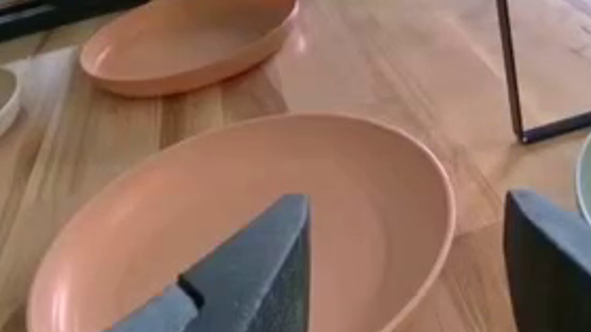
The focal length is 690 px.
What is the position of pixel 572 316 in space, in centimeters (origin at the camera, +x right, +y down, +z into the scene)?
(3.3, 1.8, 8.0)

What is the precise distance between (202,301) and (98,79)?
48.7 centimetres

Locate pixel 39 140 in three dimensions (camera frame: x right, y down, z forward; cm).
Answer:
(-18.5, -2.0, 51.3)

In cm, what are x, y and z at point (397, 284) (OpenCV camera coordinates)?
(4.4, 5.1, 30.1)

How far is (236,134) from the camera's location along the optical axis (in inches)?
16.04

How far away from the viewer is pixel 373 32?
1.740ft

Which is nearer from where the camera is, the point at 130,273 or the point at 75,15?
the point at 130,273

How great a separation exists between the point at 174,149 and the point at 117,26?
0.851 feet

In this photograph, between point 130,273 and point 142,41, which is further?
point 142,41

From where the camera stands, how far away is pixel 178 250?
369 millimetres

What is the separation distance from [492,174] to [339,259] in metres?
0.093

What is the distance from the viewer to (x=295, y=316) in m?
0.090

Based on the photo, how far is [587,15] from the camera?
47.1cm

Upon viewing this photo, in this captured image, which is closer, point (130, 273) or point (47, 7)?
point (130, 273)

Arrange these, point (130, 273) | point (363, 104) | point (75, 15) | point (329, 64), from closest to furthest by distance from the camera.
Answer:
point (130, 273), point (363, 104), point (329, 64), point (75, 15)

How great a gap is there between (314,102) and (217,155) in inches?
3.53

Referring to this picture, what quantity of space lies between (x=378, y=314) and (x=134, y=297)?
0.124 meters

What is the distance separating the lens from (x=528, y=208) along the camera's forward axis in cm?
9.6

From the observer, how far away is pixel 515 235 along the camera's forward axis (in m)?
0.098

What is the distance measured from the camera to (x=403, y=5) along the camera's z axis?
1.838ft

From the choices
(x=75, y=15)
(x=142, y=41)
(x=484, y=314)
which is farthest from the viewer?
(x=75, y=15)

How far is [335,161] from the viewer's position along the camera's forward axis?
387mm
